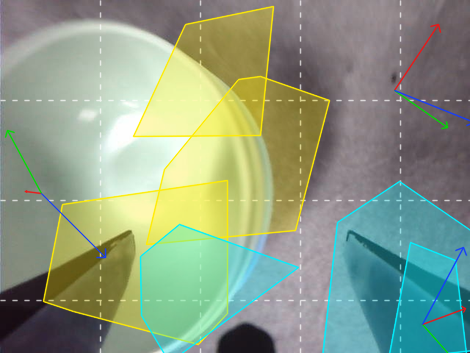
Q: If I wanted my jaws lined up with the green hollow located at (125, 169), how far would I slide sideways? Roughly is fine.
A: left 72 mm
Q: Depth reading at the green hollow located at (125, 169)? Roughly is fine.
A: roughly 204 mm
